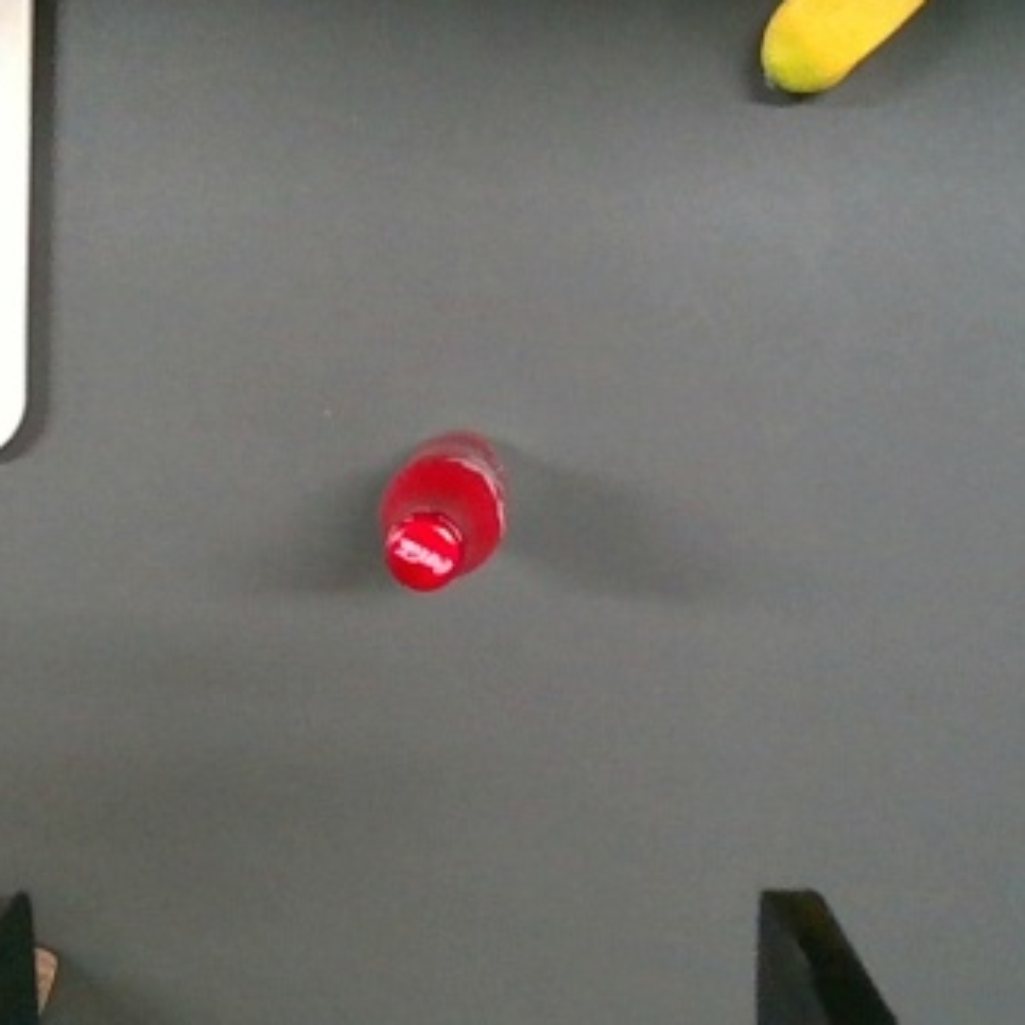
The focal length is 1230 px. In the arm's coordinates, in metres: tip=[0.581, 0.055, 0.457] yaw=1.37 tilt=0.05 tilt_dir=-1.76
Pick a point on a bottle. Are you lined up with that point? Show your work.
Bottle: at (440, 504)
Where the gripper would land: (484, 513)
Gap right in the picture ~ -0.016 m
Gap up in the picture ~ 0.007 m
Picture right, in the arm's axes = (cos(yaw), sin(yaw)) = (cos(1.37), sin(1.37)) = (0.199, 0.980)
Picture up, in the arm's axes = (-sin(yaw), cos(yaw)) = (-0.980, 0.199)
Move = gap right * picture right + gap up * picture up = -0.016 * (0.199, 0.980) + 0.007 * (-0.980, 0.199) = (-0.010, -0.014) m
Goal = tip + move = (0.581, 0.055) + (-0.010, -0.014) = (0.571, 0.041) m
Length of the move = sqrt((-0.010)**2 + (-0.014)**2) = 0.017 m
Lined up (within 0.02 m)? 0.017 < 0.02, so yes
